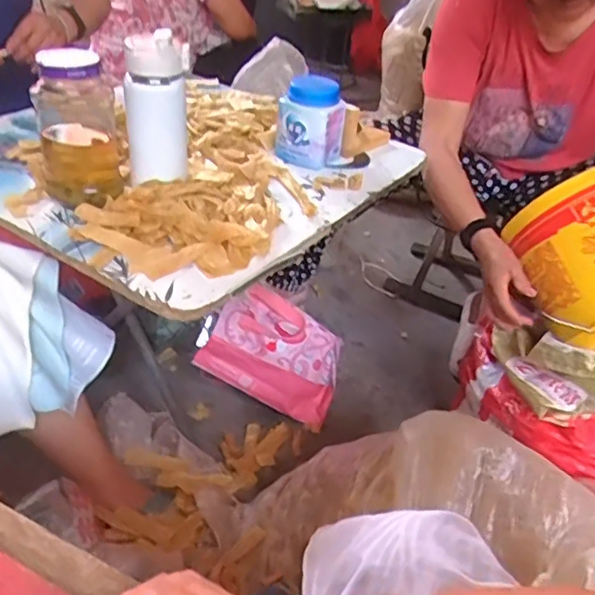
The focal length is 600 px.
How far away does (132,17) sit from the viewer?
5.224ft

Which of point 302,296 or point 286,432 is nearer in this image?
point 286,432

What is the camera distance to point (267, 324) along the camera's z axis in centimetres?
112.9

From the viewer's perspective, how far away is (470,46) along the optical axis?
3.147 ft

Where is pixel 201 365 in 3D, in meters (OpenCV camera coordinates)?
(-0.176, 0.124, 1.099)

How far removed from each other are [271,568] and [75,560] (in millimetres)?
455

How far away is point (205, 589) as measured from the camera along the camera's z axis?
0.35 m

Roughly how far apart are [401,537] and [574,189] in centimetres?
58.4

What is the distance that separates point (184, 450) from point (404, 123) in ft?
2.54

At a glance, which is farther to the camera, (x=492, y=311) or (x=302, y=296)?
(x=302, y=296)

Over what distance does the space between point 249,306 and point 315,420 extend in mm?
257

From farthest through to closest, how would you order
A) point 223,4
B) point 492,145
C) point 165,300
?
point 223,4 > point 492,145 > point 165,300

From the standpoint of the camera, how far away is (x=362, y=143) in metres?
0.97

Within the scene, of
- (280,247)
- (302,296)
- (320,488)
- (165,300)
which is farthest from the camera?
(302,296)

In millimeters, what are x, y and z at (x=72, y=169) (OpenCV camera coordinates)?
(-284, -162, 759)

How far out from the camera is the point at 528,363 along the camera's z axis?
87.0 cm

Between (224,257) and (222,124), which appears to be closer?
(224,257)

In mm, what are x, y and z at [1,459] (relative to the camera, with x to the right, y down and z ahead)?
(-490, 268, 995)

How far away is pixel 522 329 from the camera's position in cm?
90.6

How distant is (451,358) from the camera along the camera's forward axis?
4.259 feet

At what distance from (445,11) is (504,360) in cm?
58.6

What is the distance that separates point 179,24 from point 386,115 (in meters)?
0.82

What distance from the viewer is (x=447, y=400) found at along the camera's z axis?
1256 mm
